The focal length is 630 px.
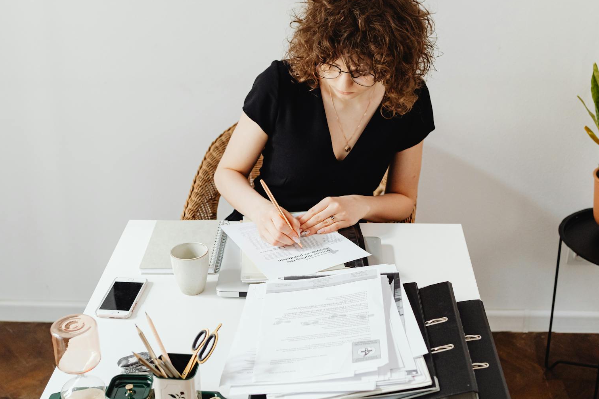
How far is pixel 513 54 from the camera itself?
7.28 feet

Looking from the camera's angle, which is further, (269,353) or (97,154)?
(97,154)

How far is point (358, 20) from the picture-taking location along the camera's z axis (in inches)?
58.7

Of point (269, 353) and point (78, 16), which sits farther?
point (78, 16)

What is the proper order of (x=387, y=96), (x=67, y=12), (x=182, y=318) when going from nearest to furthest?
1. (x=182, y=318)
2. (x=387, y=96)
3. (x=67, y=12)

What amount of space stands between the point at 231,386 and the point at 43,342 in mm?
1844

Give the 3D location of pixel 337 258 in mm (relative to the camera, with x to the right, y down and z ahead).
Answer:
(84, 131, 1400)

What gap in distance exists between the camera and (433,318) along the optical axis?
1172 millimetres

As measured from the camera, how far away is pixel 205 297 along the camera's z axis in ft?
4.45

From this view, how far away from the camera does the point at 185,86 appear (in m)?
2.31

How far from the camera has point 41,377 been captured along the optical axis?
2359 millimetres

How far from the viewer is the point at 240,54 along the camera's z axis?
2259 millimetres

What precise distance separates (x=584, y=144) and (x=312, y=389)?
1.75 metres

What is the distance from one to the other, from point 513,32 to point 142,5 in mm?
1289

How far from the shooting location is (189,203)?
1953 mm

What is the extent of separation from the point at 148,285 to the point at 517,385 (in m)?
1.57

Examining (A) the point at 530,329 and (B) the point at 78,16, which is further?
(A) the point at 530,329

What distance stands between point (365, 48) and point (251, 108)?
43 cm

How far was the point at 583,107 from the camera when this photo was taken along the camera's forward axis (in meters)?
2.29

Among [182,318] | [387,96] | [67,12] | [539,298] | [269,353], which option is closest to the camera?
[269,353]

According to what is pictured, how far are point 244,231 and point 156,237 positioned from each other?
0.22 m

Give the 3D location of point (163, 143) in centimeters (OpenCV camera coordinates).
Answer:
(-52, -22, 241)

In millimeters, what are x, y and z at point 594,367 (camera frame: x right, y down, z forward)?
(1117, 639, 2428)
